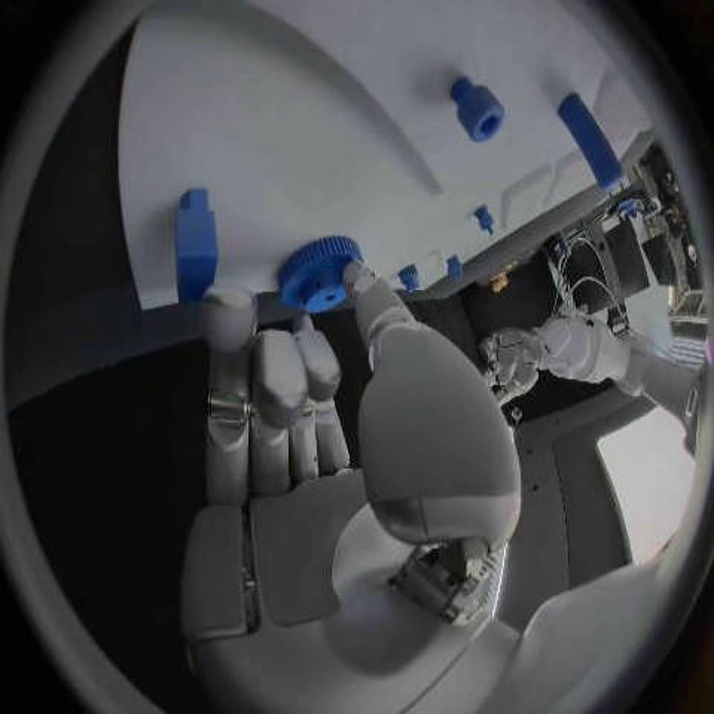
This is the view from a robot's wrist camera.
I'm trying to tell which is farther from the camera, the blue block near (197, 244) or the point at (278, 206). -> the point at (278, 206)
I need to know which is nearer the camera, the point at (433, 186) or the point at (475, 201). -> the point at (433, 186)
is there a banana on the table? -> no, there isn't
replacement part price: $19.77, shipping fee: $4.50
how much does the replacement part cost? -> $19.77
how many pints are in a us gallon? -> 8 pints
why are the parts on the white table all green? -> they're actually blue, not green.
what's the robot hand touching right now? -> a blue toothed gear
